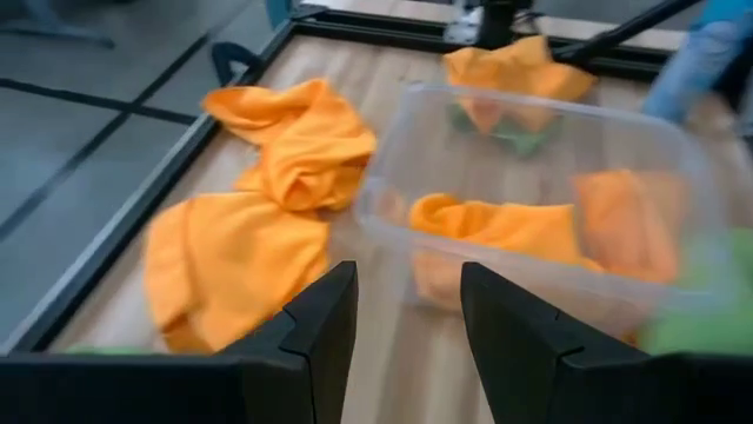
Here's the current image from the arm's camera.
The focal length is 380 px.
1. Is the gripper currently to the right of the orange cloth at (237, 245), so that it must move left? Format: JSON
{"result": true}
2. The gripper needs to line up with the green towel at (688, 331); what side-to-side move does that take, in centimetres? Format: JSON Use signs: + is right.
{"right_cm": 22.2}
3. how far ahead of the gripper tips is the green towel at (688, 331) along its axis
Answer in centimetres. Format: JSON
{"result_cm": 14.0}
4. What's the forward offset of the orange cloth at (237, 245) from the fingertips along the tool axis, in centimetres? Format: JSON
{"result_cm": 26.0}
